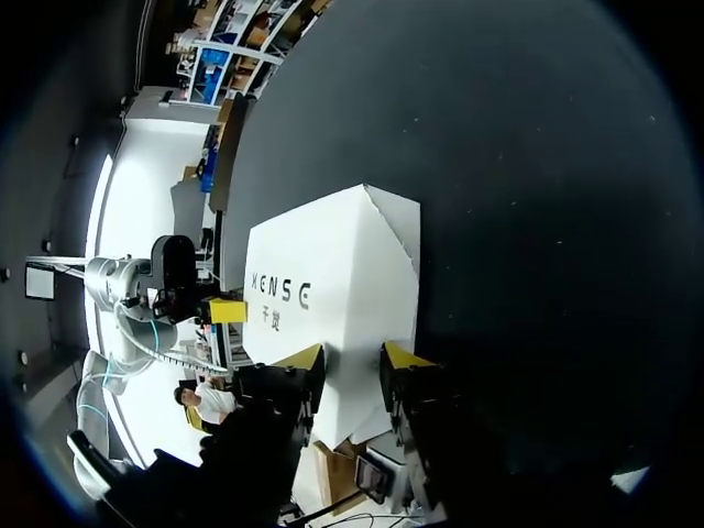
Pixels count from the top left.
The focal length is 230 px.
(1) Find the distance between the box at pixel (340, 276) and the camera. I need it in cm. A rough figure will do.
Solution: 11 cm
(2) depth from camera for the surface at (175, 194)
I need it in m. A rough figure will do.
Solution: 2.34 m
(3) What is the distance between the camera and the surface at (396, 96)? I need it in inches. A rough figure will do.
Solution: 5 in
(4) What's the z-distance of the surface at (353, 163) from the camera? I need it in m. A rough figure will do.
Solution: 0.17 m
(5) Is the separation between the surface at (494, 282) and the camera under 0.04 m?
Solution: no
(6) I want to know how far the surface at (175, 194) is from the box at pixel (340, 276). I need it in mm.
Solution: 3430 mm
